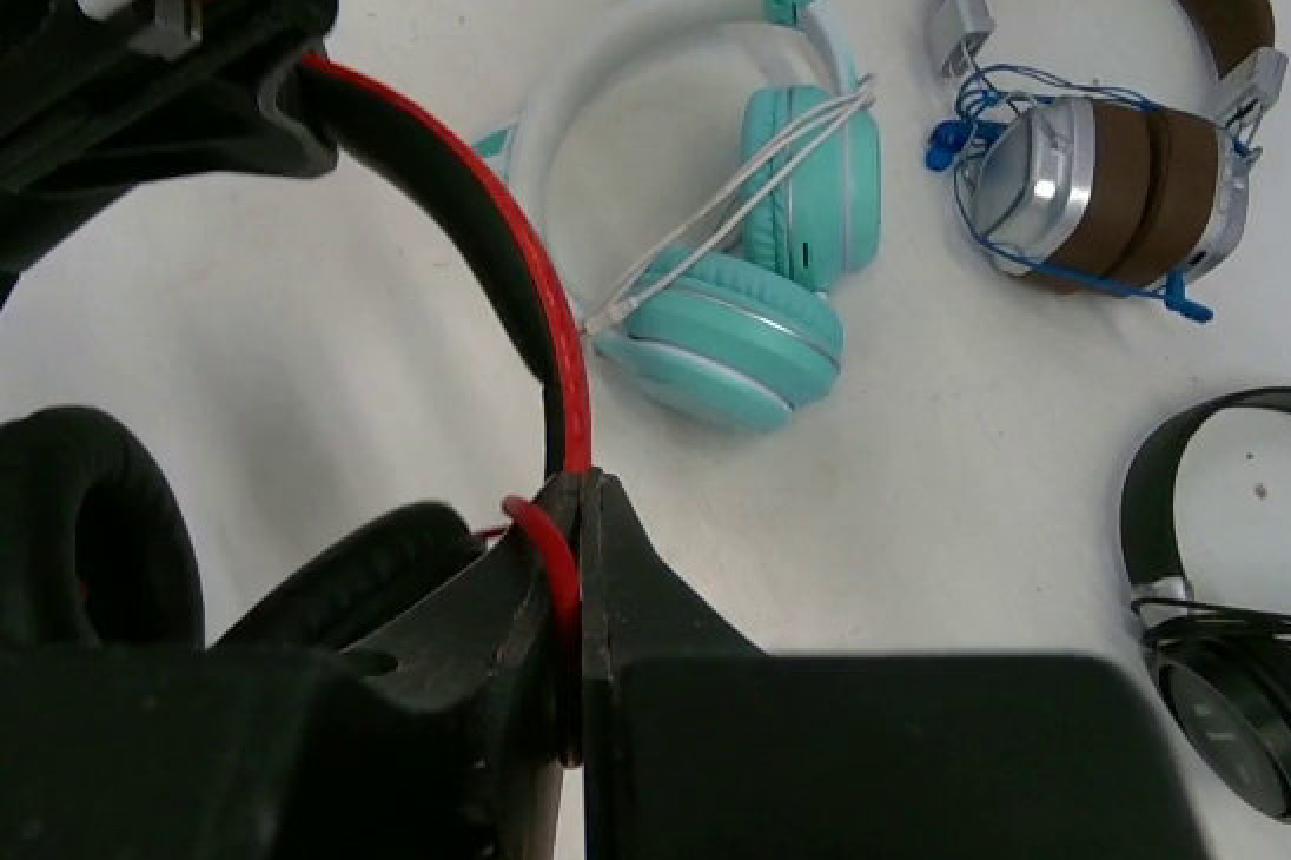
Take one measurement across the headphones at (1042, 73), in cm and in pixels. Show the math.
True size ≈ 15.8 cm
Endpoints: (928, 43), (1254, 129)
Size in pixels = √((1254 − 928)² + (129 − 43)²) = 337 px
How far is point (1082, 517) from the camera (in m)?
0.40
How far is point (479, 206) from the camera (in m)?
0.20
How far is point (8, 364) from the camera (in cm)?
38.9
